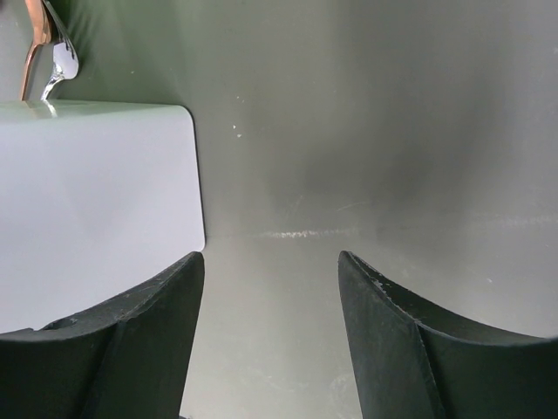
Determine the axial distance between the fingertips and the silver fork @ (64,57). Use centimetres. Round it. Approximately 14 cm
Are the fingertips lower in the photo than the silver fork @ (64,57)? Yes
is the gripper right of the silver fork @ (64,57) Yes
